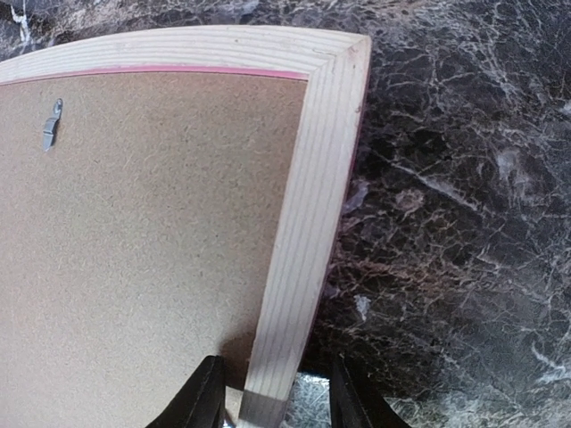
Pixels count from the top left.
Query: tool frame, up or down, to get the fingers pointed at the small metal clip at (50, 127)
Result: For pointing at the small metal clip at (50, 127), the required vertical shift in the tool frame is up.
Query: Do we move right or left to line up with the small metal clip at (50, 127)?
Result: To center on the small metal clip at (50, 127), the arm must translate left.
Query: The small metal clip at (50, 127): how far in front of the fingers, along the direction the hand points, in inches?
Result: Along where the gripper points, the separation between its tips and the small metal clip at (50, 127) is 2.3 in.
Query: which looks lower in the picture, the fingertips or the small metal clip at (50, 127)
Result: In the picture, the fingertips appear lower than the small metal clip at (50, 127).
